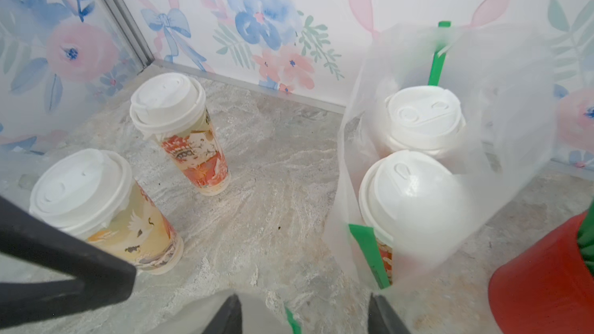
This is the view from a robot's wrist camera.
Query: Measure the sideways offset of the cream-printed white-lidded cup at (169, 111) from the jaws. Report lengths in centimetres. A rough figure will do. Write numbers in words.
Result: seventeen centimetres to the left
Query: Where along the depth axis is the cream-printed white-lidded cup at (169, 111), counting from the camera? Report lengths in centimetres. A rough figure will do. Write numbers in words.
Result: thirty-one centimetres
